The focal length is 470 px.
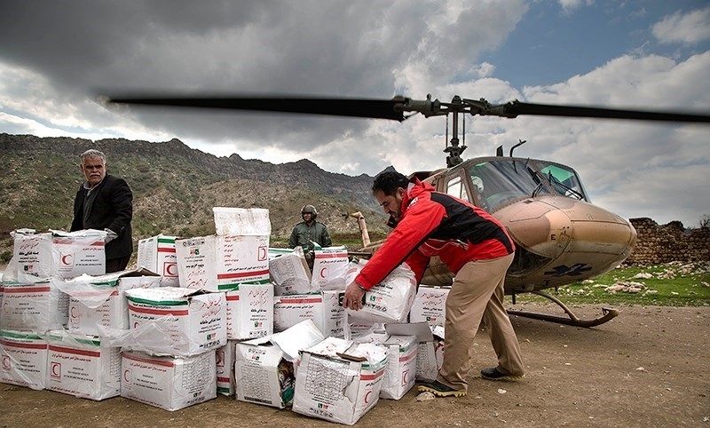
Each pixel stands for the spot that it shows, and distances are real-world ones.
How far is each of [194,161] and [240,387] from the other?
74262mm

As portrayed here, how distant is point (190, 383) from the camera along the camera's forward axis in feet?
10.8

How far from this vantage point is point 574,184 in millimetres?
6418

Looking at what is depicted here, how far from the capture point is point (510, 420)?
3172mm

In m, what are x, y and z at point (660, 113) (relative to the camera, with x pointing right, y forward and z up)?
(3.17, 4.85, 1.04)

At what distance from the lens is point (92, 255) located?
13.6 ft

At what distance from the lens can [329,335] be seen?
12.6 ft

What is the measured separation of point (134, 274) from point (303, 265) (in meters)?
1.33

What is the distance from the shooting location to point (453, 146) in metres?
7.02

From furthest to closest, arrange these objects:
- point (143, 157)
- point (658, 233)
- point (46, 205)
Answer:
point (143, 157)
point (46, 205)
point (658, 233)

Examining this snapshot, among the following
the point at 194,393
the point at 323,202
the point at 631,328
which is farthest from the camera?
the point at 323,202

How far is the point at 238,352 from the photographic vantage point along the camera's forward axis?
136 inches

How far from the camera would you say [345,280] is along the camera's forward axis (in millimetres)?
4023

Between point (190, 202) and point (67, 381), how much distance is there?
5281 cm

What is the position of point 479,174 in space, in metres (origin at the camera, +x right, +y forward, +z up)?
(1.64, 6.16, 0.52)

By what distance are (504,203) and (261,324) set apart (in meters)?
3.51

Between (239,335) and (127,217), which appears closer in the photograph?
(239,335)

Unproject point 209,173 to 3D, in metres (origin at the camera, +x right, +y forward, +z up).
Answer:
(-21.36, 68.38, 5.91)

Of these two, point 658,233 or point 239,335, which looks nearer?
point 239,335

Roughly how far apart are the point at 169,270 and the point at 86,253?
809 mm

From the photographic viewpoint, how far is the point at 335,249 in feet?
13.1

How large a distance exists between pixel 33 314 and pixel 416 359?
3.16 m

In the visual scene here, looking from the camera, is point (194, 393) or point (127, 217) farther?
point (127, 217)
